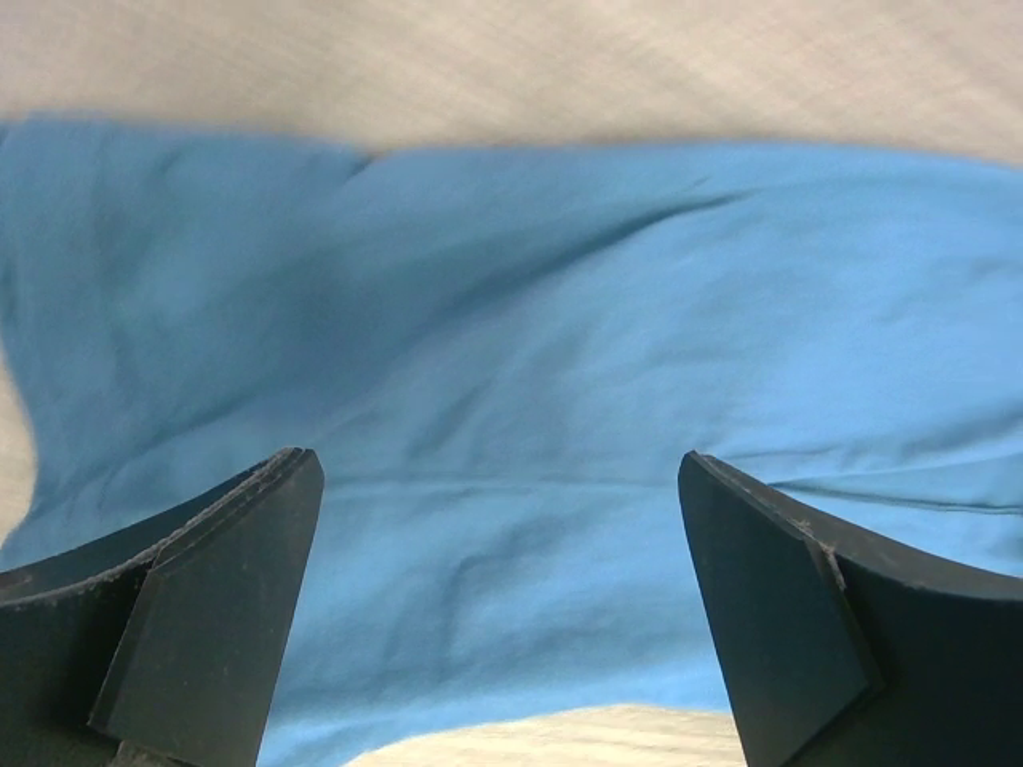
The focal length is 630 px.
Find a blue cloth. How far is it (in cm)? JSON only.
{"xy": [499, 336], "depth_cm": 20.8}
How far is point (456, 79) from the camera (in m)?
0.189
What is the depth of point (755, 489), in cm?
11.4
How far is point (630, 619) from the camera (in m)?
0.233
